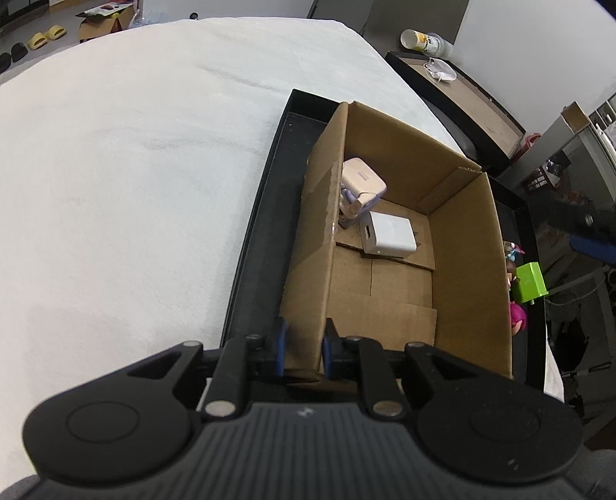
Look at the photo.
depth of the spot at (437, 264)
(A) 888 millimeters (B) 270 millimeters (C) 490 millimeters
(B)

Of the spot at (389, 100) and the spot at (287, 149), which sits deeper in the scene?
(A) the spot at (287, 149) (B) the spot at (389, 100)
(B)

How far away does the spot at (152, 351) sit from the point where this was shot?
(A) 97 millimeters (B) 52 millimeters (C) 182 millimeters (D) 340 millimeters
(C)

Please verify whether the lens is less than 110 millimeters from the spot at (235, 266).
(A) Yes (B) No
(B)

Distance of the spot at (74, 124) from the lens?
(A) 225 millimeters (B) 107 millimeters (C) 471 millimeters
(A)

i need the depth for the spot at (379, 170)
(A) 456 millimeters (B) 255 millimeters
(B)

